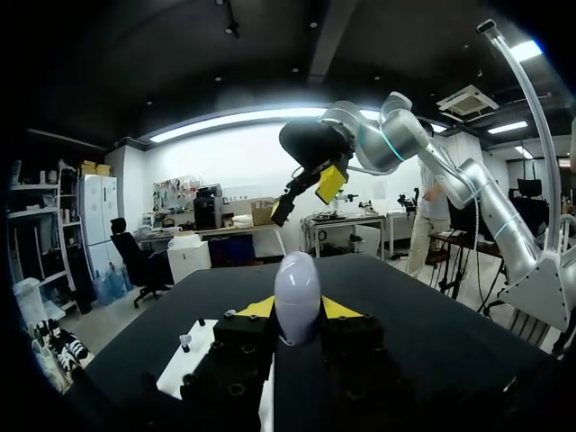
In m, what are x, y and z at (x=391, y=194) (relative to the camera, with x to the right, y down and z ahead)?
(1.669, -0.588, 3.187)

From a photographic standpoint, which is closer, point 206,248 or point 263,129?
point 206,248

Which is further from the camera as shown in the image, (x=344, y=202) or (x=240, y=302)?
(x=344, y=202)

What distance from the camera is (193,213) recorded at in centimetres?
290.8

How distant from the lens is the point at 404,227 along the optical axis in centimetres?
327.7

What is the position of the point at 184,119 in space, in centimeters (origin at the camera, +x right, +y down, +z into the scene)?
(-197.6, -183.0, 240.1)

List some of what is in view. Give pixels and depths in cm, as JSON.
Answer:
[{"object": "case", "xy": [297, 284], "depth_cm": 8.2}]

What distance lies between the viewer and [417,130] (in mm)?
302

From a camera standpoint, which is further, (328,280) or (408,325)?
(328,280)

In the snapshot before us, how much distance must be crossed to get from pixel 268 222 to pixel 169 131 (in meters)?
2.384

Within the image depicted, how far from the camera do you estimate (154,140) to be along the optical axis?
2.452 meters

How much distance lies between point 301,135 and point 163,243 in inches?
140.21

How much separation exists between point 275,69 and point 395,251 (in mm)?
3774

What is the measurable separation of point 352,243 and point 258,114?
256.9 centimetres

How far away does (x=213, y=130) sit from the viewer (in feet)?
9.398

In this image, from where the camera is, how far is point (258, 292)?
1.486 feet

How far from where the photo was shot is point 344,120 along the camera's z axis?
0.323m

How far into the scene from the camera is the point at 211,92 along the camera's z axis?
7.854 feet
